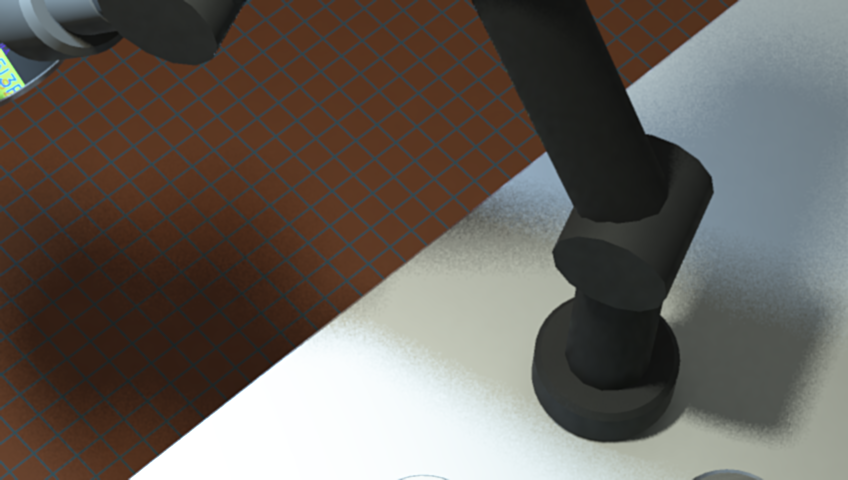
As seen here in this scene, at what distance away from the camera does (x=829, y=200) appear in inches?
69.37

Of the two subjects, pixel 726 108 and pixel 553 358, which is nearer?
pixel 553 358

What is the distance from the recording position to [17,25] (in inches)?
59.32

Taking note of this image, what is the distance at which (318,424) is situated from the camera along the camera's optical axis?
5.476 feet

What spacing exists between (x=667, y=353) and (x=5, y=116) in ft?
3.743

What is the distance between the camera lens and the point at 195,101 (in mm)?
2648

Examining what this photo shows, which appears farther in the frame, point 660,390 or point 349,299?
point 349,299

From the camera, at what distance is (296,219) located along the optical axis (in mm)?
2585

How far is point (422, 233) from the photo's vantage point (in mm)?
2581

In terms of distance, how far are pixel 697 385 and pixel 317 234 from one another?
0.934 meters

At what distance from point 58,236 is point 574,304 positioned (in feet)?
3.497

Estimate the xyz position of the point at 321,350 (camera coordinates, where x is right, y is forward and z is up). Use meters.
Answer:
(-0.065, 1.695, -0.071)

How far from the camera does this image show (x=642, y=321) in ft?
5.167

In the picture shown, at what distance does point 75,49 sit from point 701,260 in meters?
0.460

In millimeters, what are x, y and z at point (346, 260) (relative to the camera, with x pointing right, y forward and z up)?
(-75, 2564, -20)

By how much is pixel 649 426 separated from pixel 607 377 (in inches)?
2.25

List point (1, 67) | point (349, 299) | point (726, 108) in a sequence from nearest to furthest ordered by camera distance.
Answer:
point (1, 67) < point (726, 108) < point (349, 299)

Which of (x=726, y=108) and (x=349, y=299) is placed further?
(x=349, y=299)

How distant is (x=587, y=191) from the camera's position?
1.461 meters

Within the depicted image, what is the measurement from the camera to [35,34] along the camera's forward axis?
1.497 m

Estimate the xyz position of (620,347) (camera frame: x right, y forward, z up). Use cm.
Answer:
(11.8, 159.8, -6.5)

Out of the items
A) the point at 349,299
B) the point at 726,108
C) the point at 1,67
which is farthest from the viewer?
the point at 349,299

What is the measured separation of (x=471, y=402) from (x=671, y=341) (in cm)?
13.2
